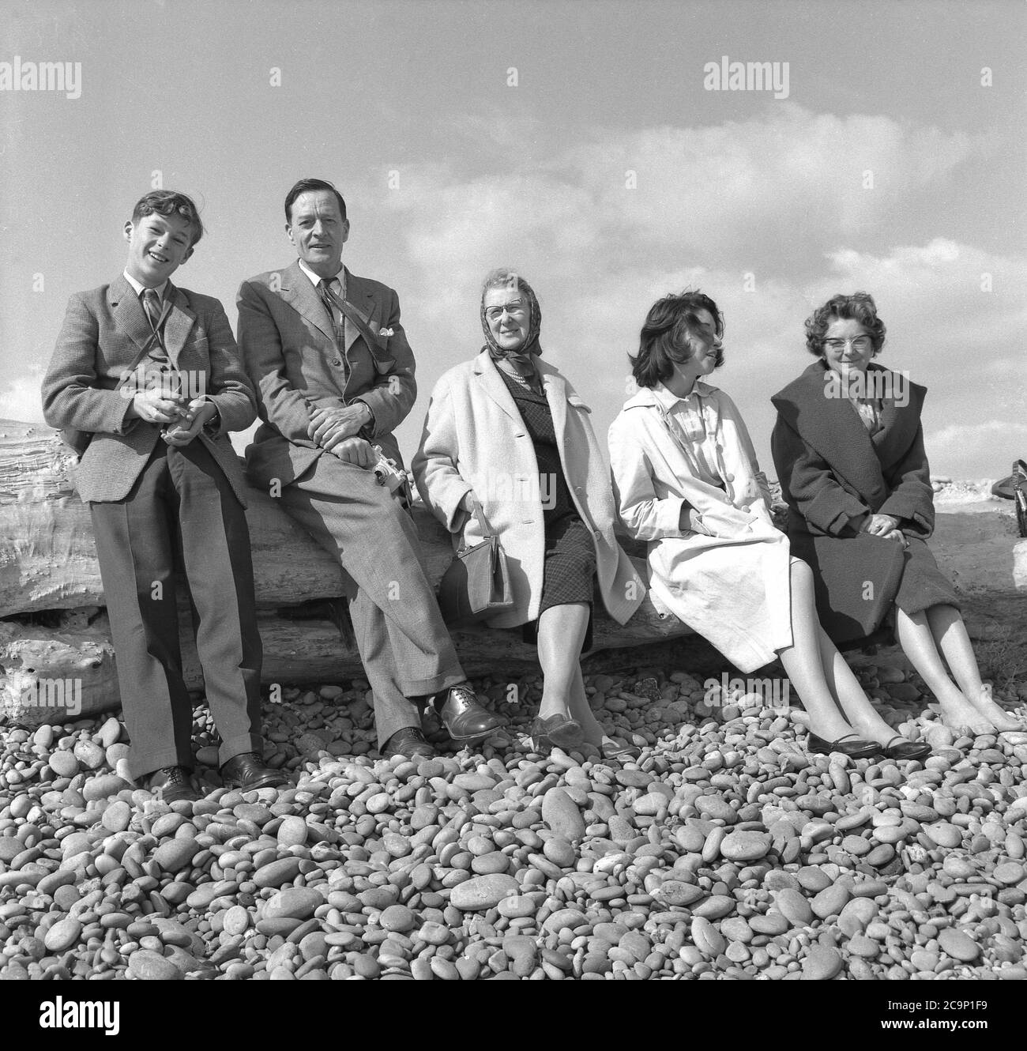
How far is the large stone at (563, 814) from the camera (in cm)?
427.7
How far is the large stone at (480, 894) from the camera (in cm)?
380.5
